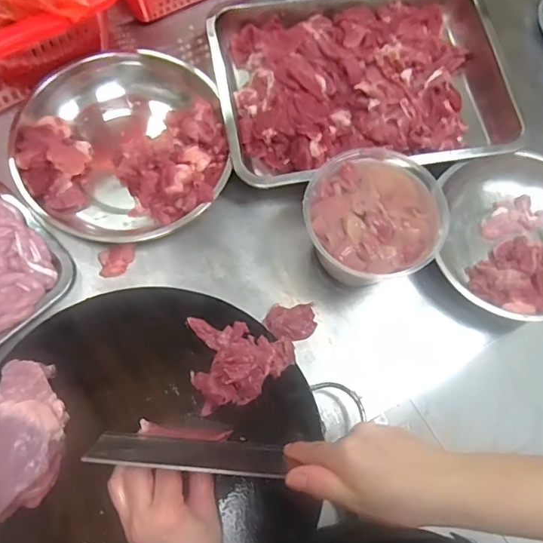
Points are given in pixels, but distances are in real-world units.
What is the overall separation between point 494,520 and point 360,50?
0.540 meters

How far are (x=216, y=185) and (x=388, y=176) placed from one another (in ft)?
0.607

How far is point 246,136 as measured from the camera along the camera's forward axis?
61.1cm

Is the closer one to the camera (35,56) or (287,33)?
(35,56)

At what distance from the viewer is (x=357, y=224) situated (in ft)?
1.686

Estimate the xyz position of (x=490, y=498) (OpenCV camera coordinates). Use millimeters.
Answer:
(139, 145, 303)

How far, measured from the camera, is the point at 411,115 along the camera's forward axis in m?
0.595

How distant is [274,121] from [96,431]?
0.393 metres

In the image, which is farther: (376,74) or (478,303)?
(376,74)

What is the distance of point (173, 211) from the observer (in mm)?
576

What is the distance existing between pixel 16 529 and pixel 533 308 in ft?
1.851

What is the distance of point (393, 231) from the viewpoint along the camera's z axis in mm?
515

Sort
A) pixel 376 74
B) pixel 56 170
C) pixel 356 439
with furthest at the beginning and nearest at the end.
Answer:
pixel 376 74, pixel 56 170, pixel 356 439

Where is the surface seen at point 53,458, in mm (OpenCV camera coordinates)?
(-197, 169, 419)

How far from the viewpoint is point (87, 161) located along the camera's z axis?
602mm

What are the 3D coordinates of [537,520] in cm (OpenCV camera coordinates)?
(16.2, 15.3, 29.2)

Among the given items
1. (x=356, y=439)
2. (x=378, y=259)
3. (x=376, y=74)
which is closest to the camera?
(x=356, y=439)

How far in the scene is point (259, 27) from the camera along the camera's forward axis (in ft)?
2.167

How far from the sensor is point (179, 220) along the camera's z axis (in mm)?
571

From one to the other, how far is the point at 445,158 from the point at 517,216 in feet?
0.363

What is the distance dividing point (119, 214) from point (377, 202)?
291 millimetres

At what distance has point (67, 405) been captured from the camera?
44.6 cm

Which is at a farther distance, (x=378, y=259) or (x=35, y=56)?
(x=35, y=56)
